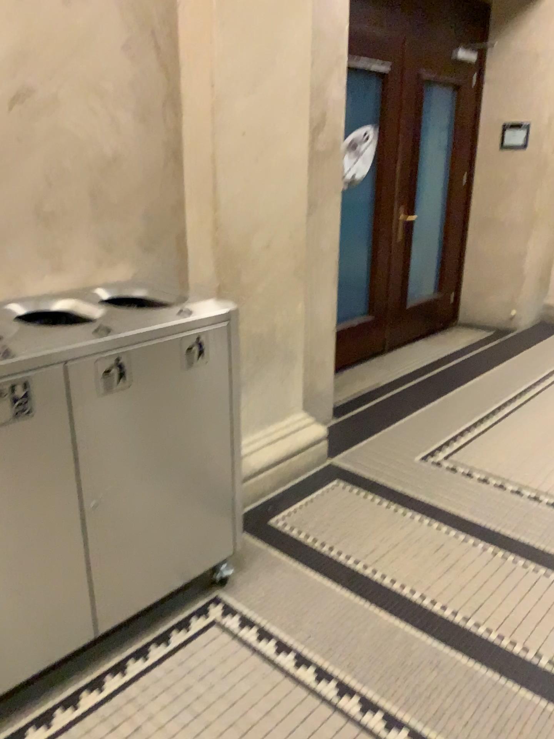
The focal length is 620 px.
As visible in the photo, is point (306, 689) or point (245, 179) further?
point (245, 179)

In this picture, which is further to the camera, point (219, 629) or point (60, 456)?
point (219, 629)

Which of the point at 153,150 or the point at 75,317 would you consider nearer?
the point at 75,317

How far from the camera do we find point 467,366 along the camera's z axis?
4.45 m

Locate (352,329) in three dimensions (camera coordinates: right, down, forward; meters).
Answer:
(0.54, -0.28, 4.49)

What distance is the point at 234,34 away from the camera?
218 centimetres

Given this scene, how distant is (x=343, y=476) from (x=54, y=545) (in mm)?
1619

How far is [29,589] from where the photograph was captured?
1584 mm

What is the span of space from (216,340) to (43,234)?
69cm

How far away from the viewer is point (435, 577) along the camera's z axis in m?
2.24

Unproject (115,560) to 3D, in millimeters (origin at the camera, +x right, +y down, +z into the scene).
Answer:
(-467, 553, 1771)

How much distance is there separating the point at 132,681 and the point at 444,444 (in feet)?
6.71

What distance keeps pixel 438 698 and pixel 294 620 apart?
1.65 ft

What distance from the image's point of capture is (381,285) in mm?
4594

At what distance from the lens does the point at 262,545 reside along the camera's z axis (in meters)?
2.43

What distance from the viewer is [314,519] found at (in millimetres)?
2598

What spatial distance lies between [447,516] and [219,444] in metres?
1.17

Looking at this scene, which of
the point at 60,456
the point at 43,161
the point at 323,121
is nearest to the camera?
the point at 60,456

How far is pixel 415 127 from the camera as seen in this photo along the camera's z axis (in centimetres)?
453

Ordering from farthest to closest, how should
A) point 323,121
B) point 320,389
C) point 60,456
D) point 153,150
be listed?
point 320,389, point 323,121, point 153,150, point 60,456

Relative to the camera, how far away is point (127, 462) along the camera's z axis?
1.72 metres

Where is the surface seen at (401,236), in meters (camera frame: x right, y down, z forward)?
(0.93, -0.99, 4.68)

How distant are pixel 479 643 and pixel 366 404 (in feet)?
6.49
